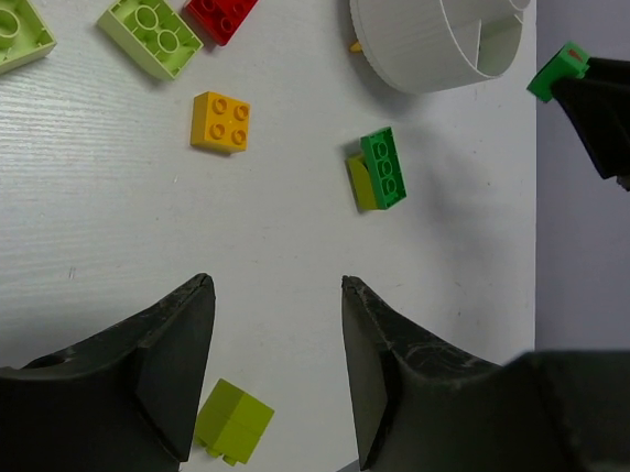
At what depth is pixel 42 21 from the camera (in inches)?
7.74

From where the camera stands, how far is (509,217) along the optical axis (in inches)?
23.86

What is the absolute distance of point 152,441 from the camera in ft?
0.276

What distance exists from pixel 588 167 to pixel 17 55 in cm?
72.3

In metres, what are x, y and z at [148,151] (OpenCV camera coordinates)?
(-0.102, -0.052, 0.258)

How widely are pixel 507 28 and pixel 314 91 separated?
0.191 meters

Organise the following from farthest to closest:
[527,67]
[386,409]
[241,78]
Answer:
[527,67], [241,78], [386,409]

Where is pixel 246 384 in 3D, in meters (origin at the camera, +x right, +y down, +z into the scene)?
(-0.051, 0.109, 0.314)

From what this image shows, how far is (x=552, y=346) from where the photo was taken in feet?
2.342

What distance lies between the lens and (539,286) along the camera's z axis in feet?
2.359

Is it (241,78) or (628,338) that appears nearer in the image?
(241,78)

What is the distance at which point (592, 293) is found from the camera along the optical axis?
2.204 ft

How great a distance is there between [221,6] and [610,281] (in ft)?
2.171

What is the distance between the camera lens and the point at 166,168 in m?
0.267

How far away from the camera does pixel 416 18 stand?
322 millimetres

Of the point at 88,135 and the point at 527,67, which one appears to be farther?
the point at 527,67

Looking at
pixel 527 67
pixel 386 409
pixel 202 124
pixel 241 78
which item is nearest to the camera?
pixel 386 409

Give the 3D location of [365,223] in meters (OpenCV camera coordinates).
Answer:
(0.045, -0.011, 0.398)

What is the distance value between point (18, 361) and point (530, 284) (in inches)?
25.91

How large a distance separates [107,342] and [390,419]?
0.056 metres

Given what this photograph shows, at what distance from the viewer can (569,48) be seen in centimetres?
31.8

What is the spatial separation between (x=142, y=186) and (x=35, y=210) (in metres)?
0.059
